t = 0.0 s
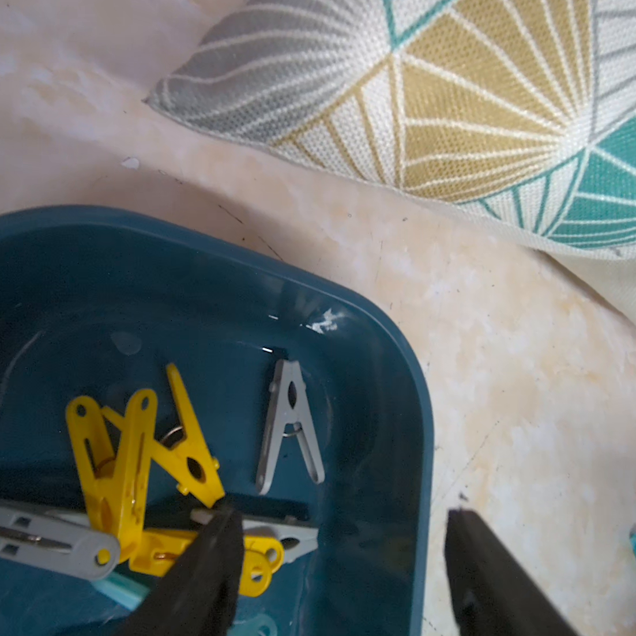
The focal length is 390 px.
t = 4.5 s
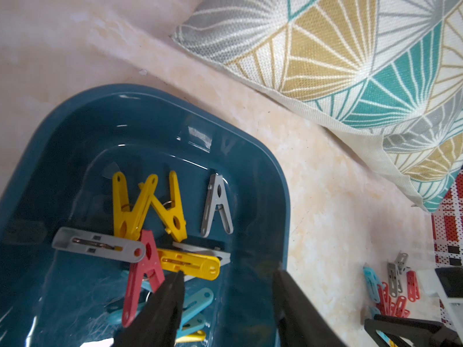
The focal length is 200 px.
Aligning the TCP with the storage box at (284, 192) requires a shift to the right.
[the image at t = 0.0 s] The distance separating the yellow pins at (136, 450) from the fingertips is 8.9 cm.
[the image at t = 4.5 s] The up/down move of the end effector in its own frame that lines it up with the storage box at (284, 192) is 0.1 cm up.
